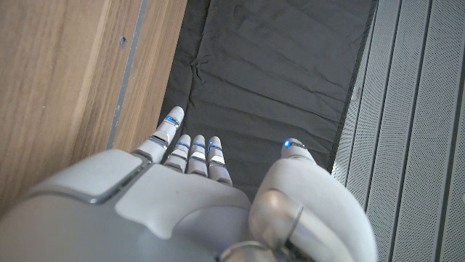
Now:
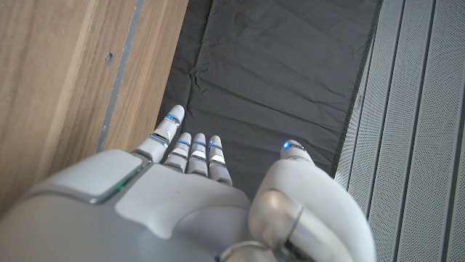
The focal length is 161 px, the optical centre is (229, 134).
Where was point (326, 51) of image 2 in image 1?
[324, 41]
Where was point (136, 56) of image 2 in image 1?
[144, 43]
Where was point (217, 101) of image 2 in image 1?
[218, 92]
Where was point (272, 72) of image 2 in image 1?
[271, 63]
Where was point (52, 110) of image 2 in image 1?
[80, 83]
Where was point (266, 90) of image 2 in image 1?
[265, 81]
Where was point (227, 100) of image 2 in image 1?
[228, 91]
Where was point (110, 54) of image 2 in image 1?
[123, 38]
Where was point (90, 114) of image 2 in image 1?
[107, 93]
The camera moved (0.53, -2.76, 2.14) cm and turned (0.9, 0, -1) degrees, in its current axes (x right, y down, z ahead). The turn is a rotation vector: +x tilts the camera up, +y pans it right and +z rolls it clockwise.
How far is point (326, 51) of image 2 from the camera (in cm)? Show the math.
Same point in image 1: (324, 41)
Lens distortion: small, but non-square pixels can throw off triangulation
Depth by eye: about 75.8 cm
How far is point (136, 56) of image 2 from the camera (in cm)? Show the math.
Same point in image 1: (144, 43)
Lens distortion: small, but non-square pixels can throw off triangulation
Depth by eye: about 26.1 cm
